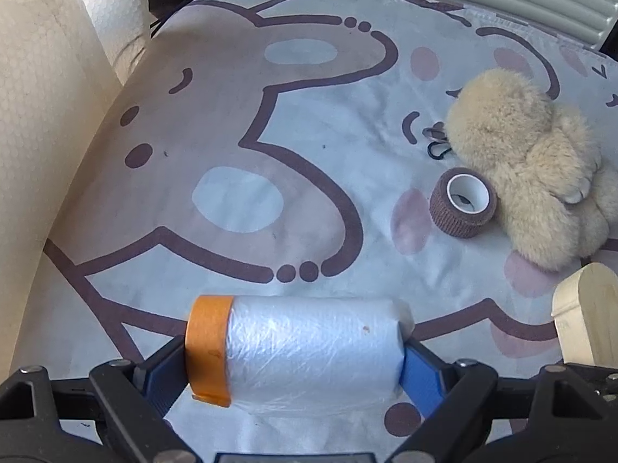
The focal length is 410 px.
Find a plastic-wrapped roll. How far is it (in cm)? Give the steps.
Location: (278, 356)
Opposite edges: (186, 354), (403, 358)
Size in pixels = √((403 - 186)² + (358 - 354)²) = 217 px
Actual size ≈ 7.3 cm
Depth = focal length × actual size / size in pixels = 410 × 7.3 / 217 = 13.8 cm
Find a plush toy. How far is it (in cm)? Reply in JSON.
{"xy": [561, 197], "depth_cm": 21.4}
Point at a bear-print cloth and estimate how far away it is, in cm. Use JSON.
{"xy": [260, 155], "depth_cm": 28.3}
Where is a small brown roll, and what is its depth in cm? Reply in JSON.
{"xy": [462, 199], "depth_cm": 24.4}
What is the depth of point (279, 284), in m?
0.244
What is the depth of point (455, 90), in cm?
31.6
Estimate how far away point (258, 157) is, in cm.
28.3
